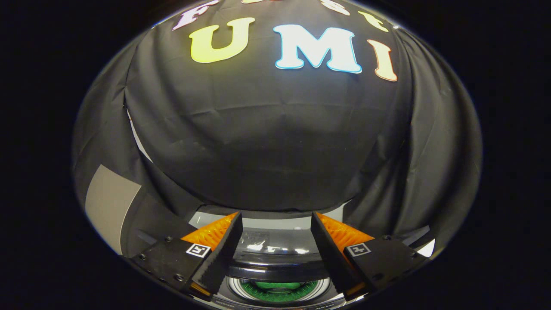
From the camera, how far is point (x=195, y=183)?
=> Somewhere near 79.6 cm.
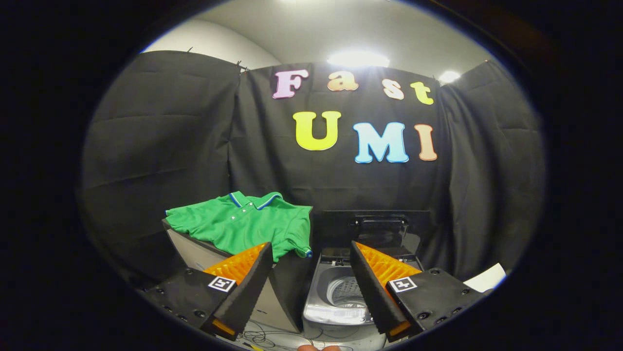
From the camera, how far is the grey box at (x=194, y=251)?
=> Somewhere near 22.9 cm.
